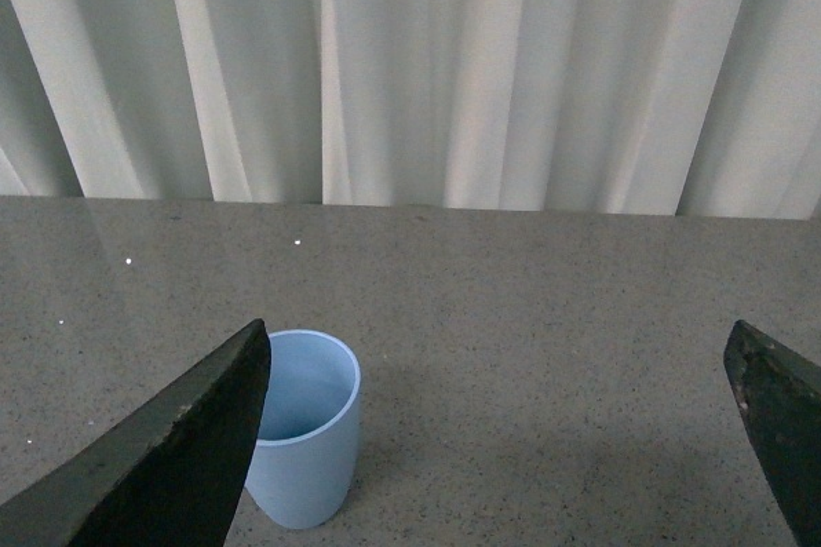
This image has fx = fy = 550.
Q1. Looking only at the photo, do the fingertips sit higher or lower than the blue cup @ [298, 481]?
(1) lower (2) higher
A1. 2

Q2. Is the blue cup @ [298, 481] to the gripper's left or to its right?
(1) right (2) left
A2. 2

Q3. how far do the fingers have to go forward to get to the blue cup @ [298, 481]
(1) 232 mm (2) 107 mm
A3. 2

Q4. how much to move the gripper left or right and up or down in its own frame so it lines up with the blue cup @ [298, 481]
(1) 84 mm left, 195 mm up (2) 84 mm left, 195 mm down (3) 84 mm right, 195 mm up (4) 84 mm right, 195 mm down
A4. 2

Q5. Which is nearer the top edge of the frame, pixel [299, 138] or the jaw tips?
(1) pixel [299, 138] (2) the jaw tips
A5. 1

